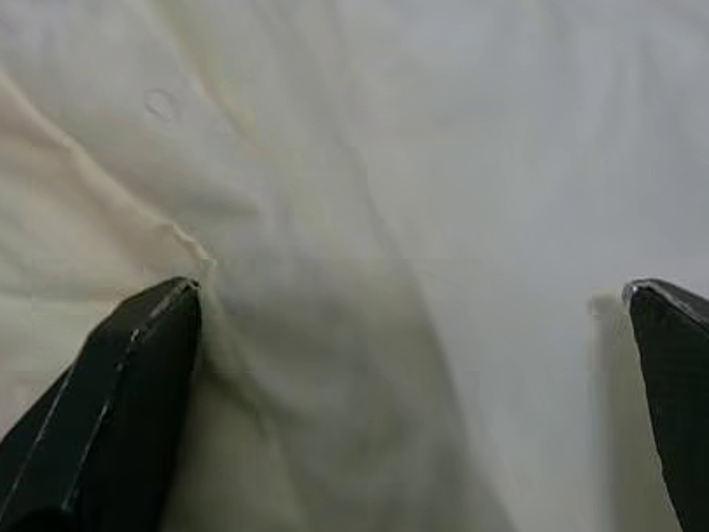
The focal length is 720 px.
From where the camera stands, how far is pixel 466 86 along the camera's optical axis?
0.14 metres

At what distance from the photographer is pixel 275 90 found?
0.367 ft

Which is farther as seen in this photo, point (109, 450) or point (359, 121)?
point (359, 121)

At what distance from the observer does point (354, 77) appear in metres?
0.14

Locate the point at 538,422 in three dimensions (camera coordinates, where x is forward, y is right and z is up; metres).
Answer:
(0.107, 0.027, -0.023)

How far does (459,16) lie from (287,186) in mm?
67

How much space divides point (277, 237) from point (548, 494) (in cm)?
5.3

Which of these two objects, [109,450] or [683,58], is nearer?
[109,450]

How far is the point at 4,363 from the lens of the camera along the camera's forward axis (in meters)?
0.11

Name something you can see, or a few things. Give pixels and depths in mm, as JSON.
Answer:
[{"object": "duvet", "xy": [508, 72], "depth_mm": 145}]

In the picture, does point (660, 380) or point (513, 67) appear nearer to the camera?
point (660, 380)

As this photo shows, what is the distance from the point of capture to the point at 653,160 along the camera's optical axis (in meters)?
0.14

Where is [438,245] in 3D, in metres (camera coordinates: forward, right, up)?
(0.114, 0.013, 0.003)

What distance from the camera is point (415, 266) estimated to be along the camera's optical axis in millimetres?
110

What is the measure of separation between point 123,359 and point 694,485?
0.229ft

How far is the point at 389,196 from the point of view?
0.11 meters

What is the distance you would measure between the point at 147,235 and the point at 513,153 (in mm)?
70

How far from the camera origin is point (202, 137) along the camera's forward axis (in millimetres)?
107
